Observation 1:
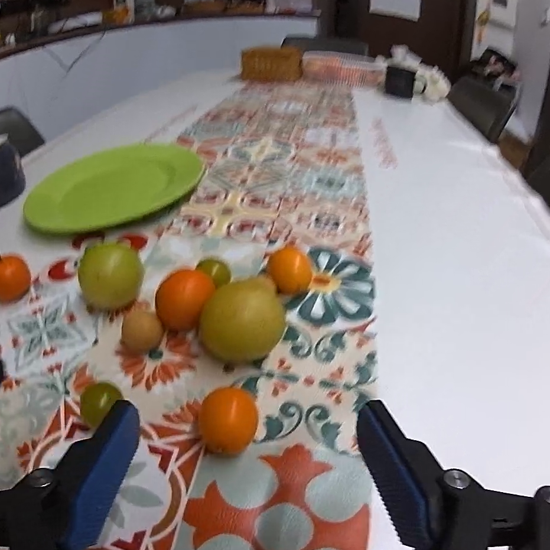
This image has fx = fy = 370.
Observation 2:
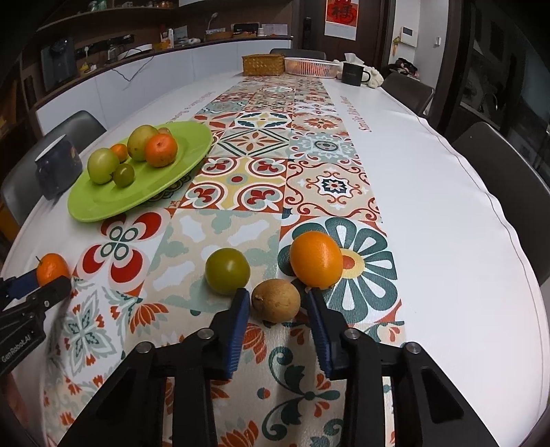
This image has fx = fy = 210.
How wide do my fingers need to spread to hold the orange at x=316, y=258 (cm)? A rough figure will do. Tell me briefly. Side to side, the width of the orange at x=316, y=258 is about 4 cm.
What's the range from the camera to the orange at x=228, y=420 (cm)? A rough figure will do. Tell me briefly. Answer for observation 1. Along the camera's viewing axis, the orange at x=228, y=420 is 17 cm out.
